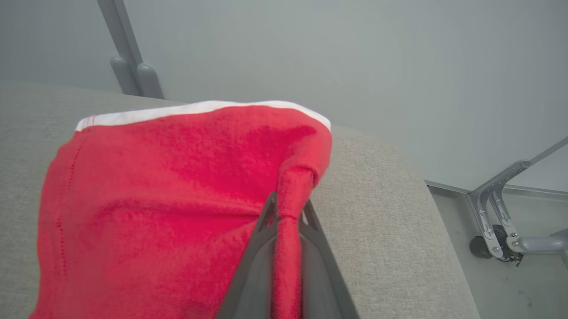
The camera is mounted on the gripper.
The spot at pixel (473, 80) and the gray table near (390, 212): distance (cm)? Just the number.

40.7

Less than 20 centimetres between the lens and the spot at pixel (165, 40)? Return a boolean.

False

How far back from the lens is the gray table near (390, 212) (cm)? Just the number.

21.9

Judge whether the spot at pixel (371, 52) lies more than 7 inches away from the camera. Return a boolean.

True

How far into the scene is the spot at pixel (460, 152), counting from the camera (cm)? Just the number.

57.1

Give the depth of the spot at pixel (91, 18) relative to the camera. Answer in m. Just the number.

0.403

